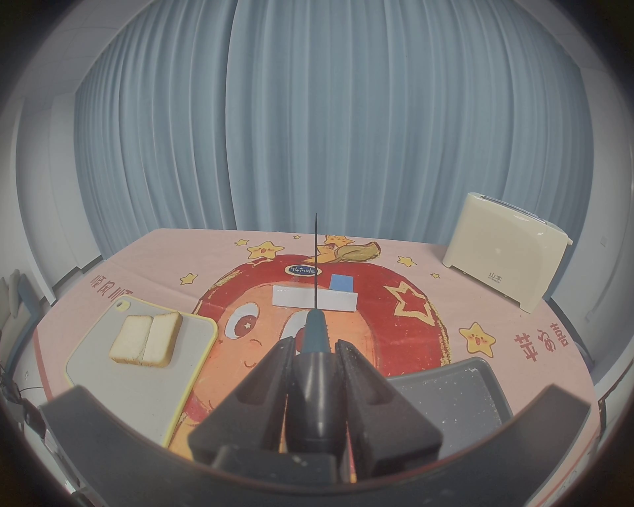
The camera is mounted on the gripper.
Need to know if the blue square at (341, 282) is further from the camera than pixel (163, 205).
No.
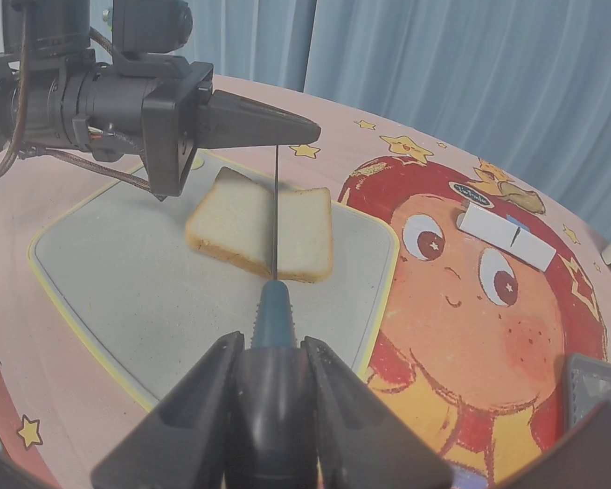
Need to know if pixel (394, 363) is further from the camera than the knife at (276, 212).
No.
